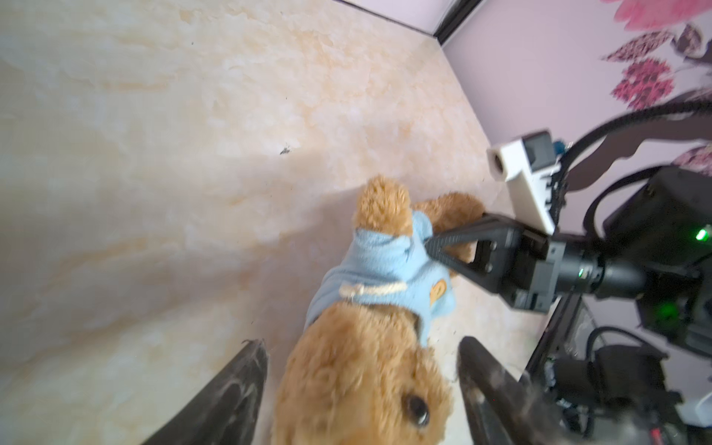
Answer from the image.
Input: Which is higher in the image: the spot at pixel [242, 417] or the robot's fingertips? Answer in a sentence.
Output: The robot's fingertips are higher in the image.
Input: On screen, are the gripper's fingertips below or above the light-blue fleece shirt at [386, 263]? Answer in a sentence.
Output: The gripper's fingertips appear below the light-blue fleece shirt at [386, 263] in the frame.
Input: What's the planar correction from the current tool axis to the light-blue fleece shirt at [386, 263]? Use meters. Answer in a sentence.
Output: Shift 0.024m right and 0.036m down.
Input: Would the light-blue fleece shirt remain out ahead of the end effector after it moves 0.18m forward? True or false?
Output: false
